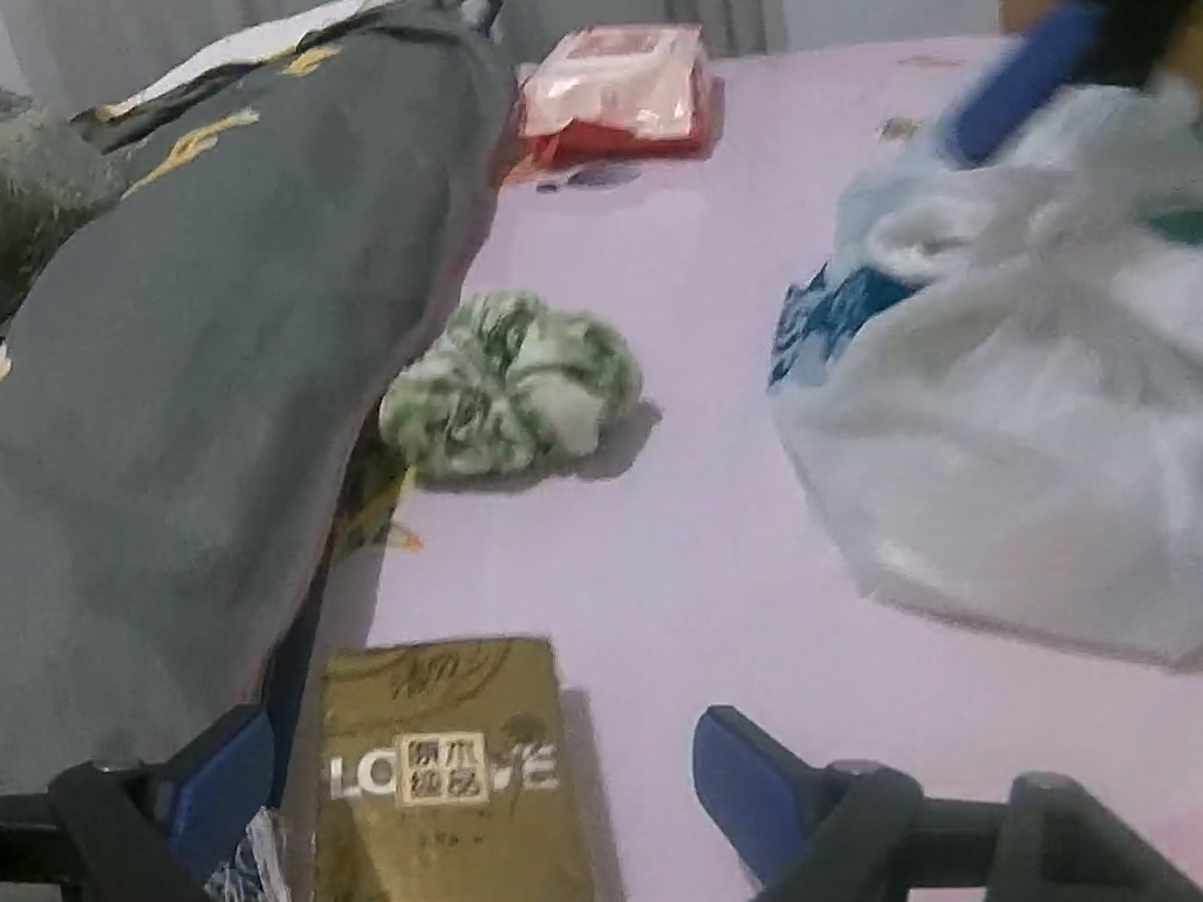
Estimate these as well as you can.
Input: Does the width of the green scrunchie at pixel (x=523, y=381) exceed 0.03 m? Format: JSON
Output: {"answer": true}
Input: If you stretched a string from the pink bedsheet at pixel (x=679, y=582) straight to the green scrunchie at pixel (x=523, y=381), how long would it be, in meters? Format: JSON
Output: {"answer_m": 0.082}
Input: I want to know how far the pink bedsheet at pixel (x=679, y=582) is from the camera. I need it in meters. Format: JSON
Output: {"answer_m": 0.240}
